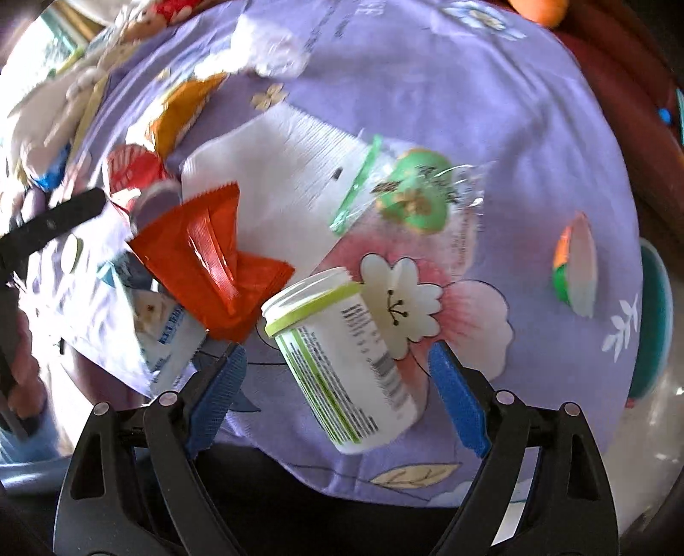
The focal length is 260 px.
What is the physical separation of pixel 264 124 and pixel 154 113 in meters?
0.135

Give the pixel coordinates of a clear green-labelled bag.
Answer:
(411, 197)

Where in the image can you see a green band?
(313,309)

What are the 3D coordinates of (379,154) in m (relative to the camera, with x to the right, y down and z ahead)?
(0.028, -0.081, 0.161)

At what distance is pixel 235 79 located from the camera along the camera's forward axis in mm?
226

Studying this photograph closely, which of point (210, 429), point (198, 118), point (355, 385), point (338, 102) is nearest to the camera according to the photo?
point (210, 429)

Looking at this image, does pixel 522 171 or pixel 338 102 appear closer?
pixel 522 171

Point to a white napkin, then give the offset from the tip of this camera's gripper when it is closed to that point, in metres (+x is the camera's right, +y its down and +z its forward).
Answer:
(278, 180), offset (-0.046, -0.108, 0.055)

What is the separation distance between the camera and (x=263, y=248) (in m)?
0.174

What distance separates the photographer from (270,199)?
0.596 ft

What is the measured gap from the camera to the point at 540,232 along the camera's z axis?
146 millimetres

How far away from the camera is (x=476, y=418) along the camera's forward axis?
0.205ft

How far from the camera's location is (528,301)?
0.141m

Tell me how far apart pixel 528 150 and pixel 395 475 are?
267 mm

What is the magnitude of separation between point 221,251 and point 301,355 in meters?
0.081

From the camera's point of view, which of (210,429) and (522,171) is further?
(522,171)

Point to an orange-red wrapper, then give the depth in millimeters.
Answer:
(205, 265), 148 millimeters

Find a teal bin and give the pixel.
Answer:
(654, 325)

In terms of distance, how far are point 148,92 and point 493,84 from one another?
0.496 meters

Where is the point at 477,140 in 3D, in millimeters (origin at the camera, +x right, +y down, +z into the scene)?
(109, -107, 166)

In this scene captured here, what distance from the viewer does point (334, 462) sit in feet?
0.474

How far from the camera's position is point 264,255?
0.173m
